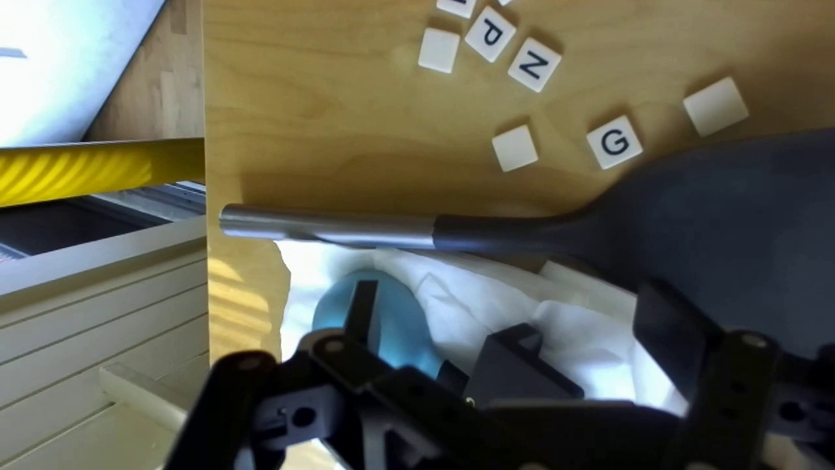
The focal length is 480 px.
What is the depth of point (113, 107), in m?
1.469
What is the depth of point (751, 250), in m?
0.176
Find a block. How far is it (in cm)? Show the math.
Pixel: (714, 105)
Edge pixels: (706, 88), (725, 126)
Apparent span = sqrt((725 - 706)^2 + (126 - 88)^2) = 42 px
True span ≈ 1.9 cm
Distance = focal length * true span / apparent span = 480 * 1.9 / 42 = 21.7 cm
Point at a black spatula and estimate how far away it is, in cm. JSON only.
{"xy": [714, 222], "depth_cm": 18.7}
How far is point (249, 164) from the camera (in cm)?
31.8
